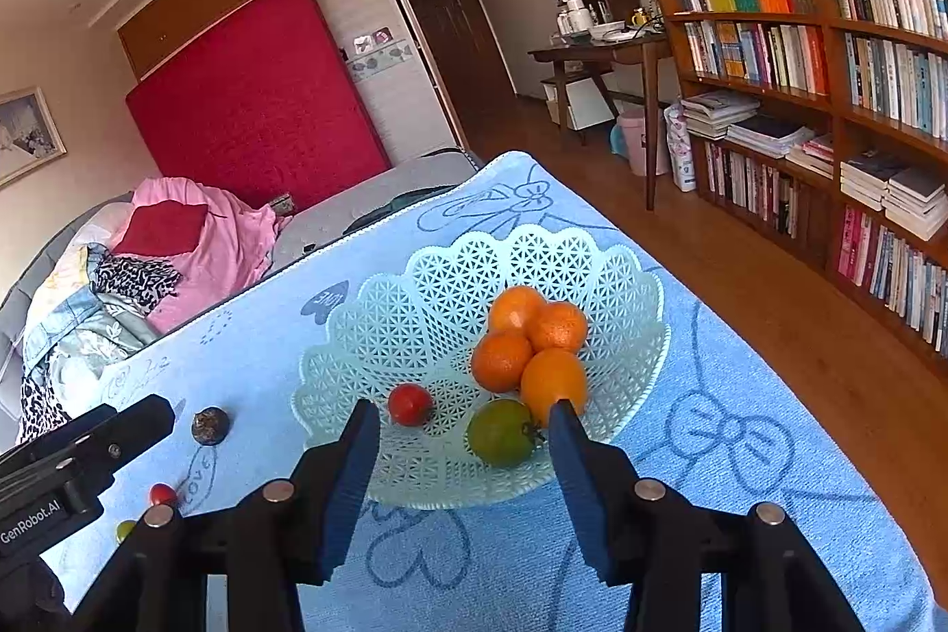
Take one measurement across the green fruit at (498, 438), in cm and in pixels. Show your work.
True size: about 3.6 cm
Edge pixels: (479, 458), (529, 407)
Size in the image = sqrt((529 - 479)^2 + (458 - 407)^2) = 71 px
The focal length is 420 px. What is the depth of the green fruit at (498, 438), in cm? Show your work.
Distance = focal length * true size / size in the image = 420 * 3.6 / 71 = 21.3 cm
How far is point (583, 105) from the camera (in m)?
2.54
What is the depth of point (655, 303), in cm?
20.6
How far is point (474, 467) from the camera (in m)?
0.22
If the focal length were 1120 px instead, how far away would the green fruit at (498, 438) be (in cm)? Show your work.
Distance = focal length * true size / size in the image = 1120 * 3.6 / 71 = 56.8 cm
